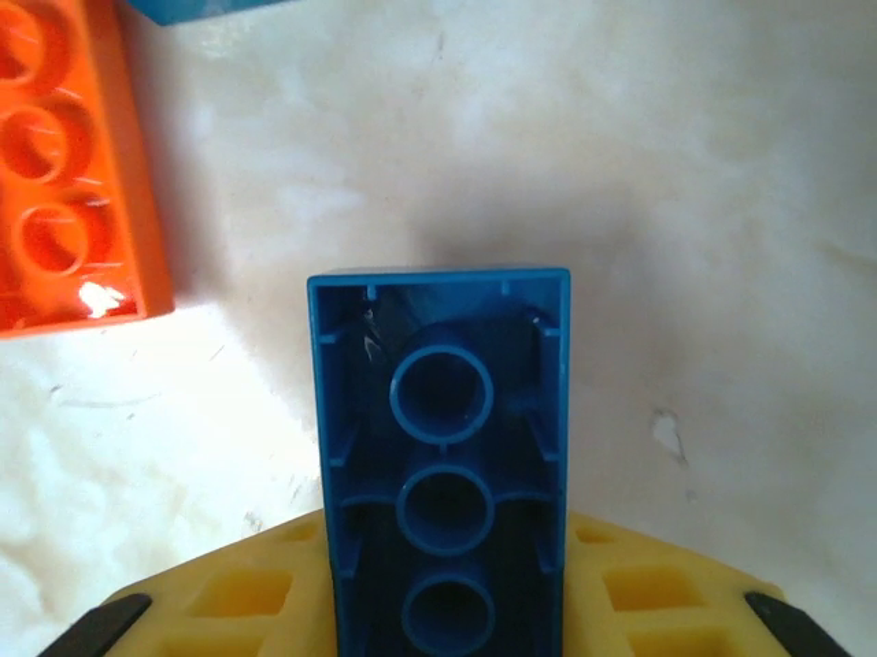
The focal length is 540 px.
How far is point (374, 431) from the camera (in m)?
0.09
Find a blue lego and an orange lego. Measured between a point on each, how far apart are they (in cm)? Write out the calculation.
Blue lego: at (443, 366), depth ≈ 8.3 cm
Orange lego: at (80, 233), depth ≈ 9.2 cm
Difference across the image ≈ 6.7 cm
Depth difference = 9.2 − 8.3 = 0.9 cm
Straight-line distance = √(difference across the image² + depth difference²) = √(6.7² + 0.9²) = 6.8 cm
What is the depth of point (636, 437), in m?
0.10
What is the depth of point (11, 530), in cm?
11.5
